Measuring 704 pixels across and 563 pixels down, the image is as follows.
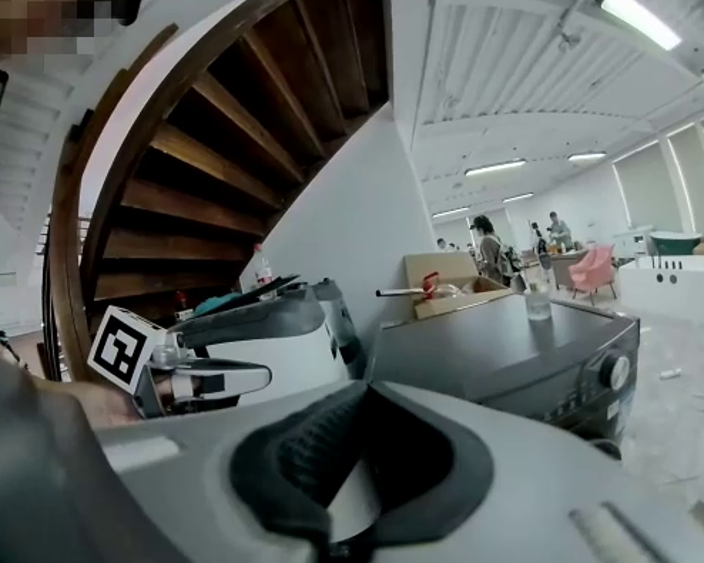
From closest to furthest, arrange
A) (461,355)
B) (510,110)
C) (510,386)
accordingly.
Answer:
(510,386), (461,355), (510,110)

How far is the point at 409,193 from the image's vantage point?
173.1 cm

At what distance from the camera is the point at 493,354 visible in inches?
15.52

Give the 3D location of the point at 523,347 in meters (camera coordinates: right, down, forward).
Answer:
(0.363, 0.143, 0.370)

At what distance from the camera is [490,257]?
221.8 cm

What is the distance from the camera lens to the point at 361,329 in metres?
1.857

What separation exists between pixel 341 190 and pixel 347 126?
1.898ft

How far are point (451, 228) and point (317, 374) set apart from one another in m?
4.898

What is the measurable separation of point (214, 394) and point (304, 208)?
1.780m

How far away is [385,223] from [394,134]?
0.843 metres

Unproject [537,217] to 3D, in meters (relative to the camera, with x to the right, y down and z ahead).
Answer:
(4.418, -1.524, 3.965)

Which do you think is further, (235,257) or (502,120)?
(502,120)

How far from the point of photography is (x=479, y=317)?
635mm

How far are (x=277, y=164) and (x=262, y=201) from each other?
11.87 inches

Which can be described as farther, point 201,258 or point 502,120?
point 502,120

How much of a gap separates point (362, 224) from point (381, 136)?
0.841m

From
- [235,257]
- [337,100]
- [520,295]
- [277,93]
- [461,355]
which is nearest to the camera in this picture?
[461,355]

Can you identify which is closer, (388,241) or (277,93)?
(277,93)

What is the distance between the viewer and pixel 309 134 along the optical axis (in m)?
1.339

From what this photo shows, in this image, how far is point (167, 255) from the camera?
1070 mm

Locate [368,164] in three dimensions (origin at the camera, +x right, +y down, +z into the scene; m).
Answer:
(0.132, -1.013, 1.716)

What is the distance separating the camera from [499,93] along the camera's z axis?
158.8 centimetres

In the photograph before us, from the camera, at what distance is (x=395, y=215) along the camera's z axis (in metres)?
1.754
